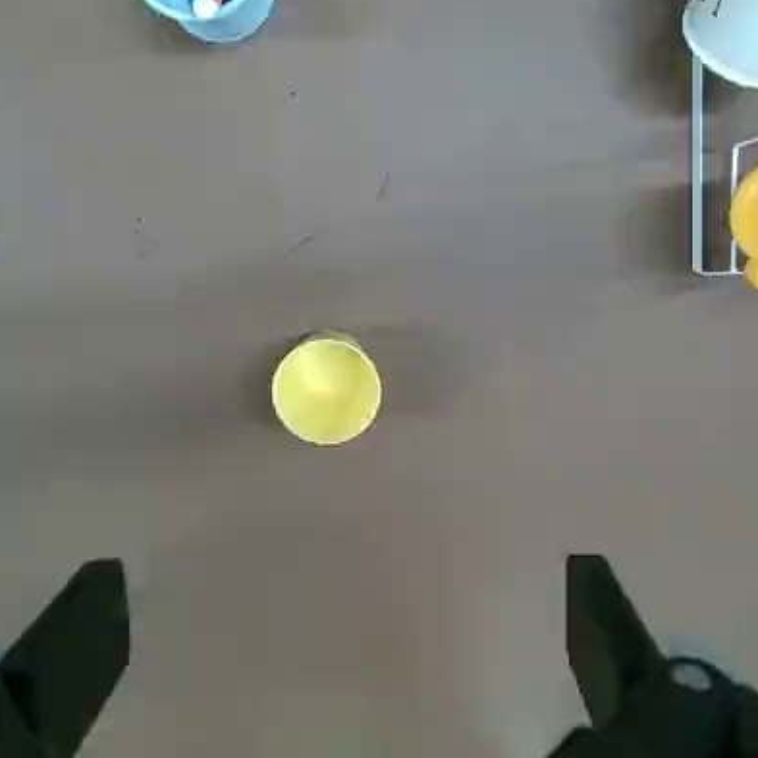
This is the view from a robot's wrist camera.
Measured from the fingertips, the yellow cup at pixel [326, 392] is 40.5 cm away.
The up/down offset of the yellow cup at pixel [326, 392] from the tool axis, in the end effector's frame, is 6.2 cm down.
